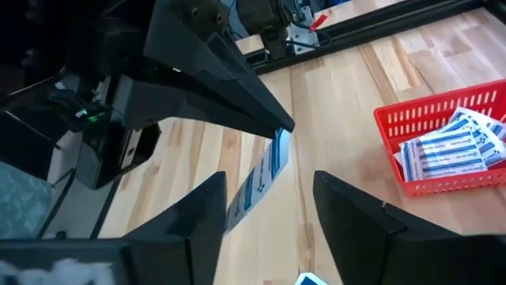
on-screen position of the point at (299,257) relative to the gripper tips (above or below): below
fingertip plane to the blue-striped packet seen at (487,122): 18.4 centimeters
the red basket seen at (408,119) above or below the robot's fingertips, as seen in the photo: above
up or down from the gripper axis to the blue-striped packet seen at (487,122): down
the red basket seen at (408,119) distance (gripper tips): 30.1 centimeters
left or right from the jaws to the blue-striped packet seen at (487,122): right
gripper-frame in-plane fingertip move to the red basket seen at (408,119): right 19.5 centimeters, down 3.6 centimeters
